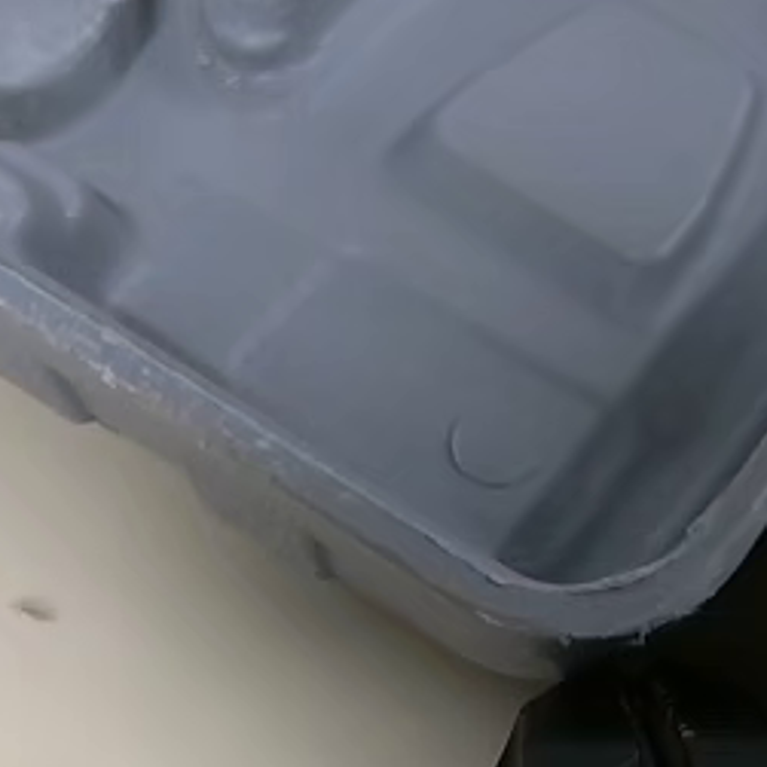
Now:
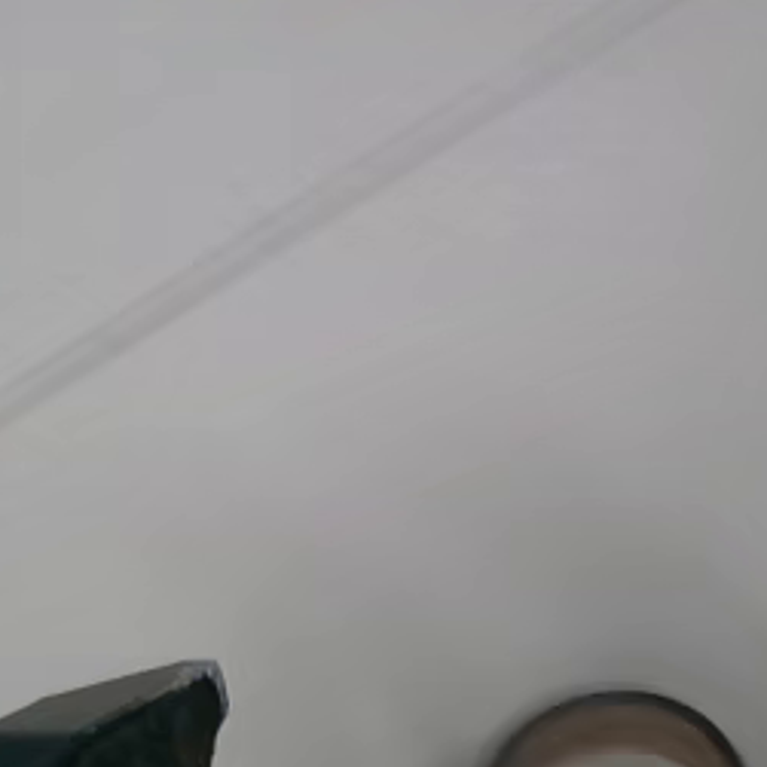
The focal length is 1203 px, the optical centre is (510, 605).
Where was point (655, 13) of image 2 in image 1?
out of view
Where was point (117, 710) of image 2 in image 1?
on the gripper
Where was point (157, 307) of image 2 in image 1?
out of view
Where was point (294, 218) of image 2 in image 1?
out of view
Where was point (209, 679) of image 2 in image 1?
on the gripper
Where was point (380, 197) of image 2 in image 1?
out of view
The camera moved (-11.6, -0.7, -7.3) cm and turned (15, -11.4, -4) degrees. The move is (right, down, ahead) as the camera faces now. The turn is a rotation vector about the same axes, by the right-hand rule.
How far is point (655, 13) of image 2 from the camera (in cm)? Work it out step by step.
In image 1: out of view, so can't triangulate
Depth ≈ 31.5 cm
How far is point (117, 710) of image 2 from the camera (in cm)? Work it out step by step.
In image 1: it moves with the camera, so can't triangulate
Depth ≈ 8.2 cm
